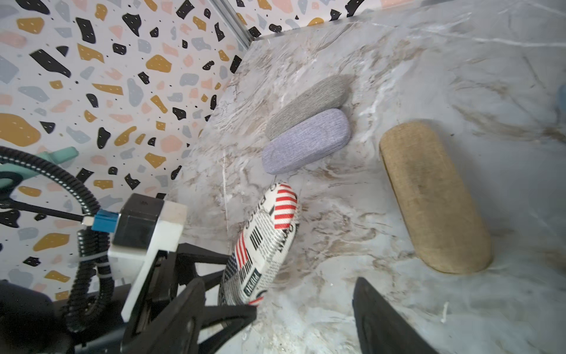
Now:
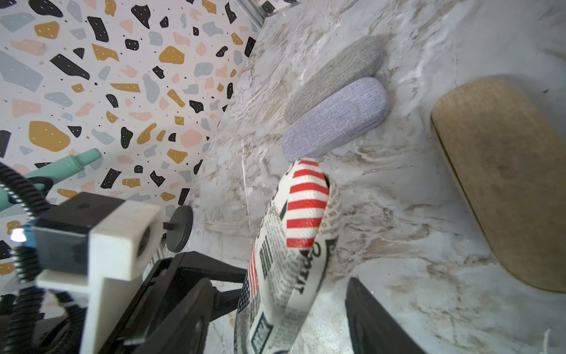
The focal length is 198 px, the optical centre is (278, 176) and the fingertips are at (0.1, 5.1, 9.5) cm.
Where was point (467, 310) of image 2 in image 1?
[398, 293]
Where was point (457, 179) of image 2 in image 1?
[395, 193]
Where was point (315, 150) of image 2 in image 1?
[290, 164]
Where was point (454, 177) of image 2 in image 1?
[393, 192]
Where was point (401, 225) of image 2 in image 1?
[355, 229]
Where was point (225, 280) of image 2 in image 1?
[213, 262]
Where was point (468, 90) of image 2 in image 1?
[404, 128]
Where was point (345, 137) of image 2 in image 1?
[316, 155]
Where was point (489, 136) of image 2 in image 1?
[414, 163]
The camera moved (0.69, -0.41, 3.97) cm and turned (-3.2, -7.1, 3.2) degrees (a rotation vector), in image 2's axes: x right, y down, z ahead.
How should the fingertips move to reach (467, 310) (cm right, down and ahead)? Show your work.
Same point in image 1: (398, 293)
Lens distortion: small
Without the rotation = (398, 293) rotated by (3.2, 7.1, -3.2) degrees = (437, 280)
Shift in x = 437 − 467 = -30 px
Pixels from centre = 437 − 278 = 159 px
Depth = (focal length × move right − pixels from centre × move ahead) ÷ shift = (198 × 0.69 − 159 × 3.97) ÷ (-30) = (136.62 − 631.23) ÷ (-30) = -494.61 ÷ (-30) = 16.5 cm
Right of the camera ≈ 15.8 cm
Down from the camera ≈ 10.4 cm
From the fingertips = (right, down, depth) − fingertips = (15.8, 10.4, 16.5) − (0.1, 5.1, 9.5) = (15.7, 5.3, 7.0) cm
Would the fingertips close on that exact spot? no
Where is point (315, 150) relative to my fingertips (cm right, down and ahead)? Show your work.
Same point in image 1: (290, 164)
Lens distortion: small
Without the rotation = (290, 164) rotated by (3.2, 7.1, -3.2) degrees = (314, 151)
Shift in x = 314 − 315 = -1 px, too small to triangulate
Depth by eye ≈ 28.1 cm
Right of the camera ≈ 5.2 cm
Down from the camera ≈ -3.4 cm
From the fingertips = (right, down, depth) − fingertips = (5.2, -3.4, 28.1) − (0.1, 5.1, 9.5) = (5.1, -8.5, 18.6) cm
Would the fingertips close on that exact spot? no
